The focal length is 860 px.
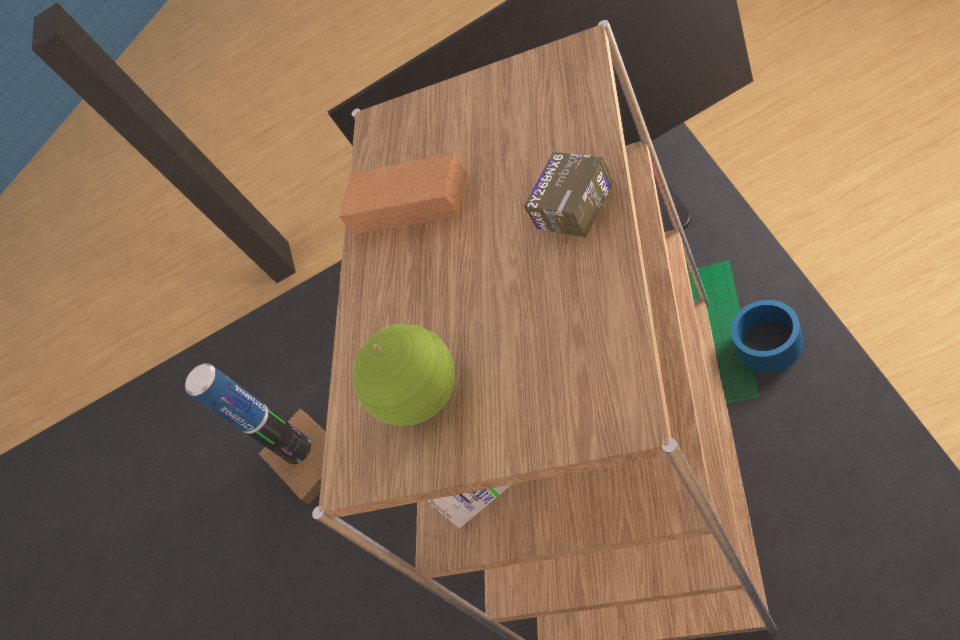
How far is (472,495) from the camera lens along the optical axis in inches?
32.93

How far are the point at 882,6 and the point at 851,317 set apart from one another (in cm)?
98.0

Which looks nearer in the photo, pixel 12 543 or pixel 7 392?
pixel 12 543

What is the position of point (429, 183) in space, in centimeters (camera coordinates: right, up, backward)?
(-4.9, 13.2, -82.8)

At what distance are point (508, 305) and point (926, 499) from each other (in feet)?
2.122

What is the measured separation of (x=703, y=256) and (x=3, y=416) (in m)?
2.549

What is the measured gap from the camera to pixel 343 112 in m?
1.139

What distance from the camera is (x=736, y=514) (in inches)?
44.04

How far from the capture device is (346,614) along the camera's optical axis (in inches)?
50.76

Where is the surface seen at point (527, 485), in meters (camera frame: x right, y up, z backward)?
(0.047, -0.165, -0.855)

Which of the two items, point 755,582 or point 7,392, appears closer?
point 755,582

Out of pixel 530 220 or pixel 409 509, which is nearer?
pixel 530 220

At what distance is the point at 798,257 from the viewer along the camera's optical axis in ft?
6.609

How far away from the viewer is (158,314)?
287.2 centimetres

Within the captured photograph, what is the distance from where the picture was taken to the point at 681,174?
147.5cm

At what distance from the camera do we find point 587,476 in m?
0.834

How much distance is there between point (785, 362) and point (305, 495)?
2.550 feet
